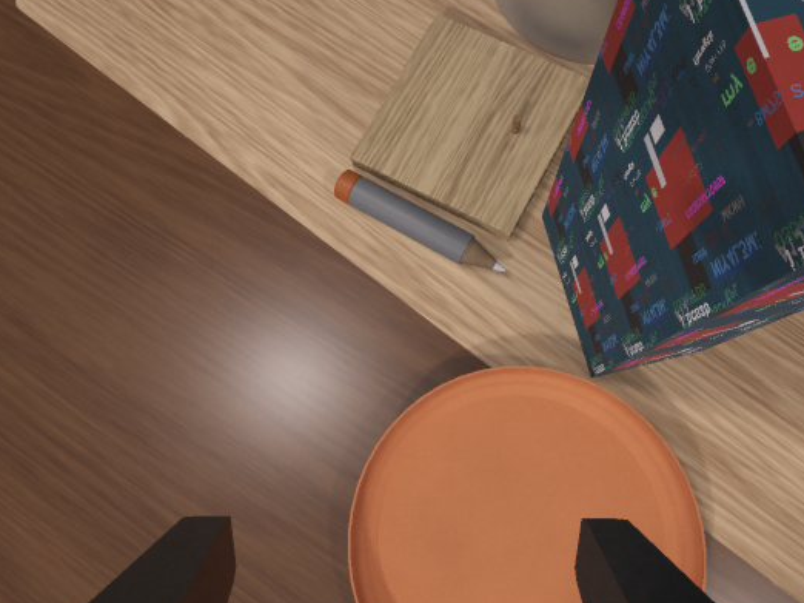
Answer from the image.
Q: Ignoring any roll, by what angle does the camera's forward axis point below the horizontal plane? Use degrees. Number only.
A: 75
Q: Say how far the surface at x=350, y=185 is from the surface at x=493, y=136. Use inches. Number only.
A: 3
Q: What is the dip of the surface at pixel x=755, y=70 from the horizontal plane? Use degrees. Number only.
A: 90
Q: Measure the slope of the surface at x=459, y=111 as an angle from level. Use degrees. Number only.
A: 0
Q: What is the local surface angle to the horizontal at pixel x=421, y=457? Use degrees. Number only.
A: 0
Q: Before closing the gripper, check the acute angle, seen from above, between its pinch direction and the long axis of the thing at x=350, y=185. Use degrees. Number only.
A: 30
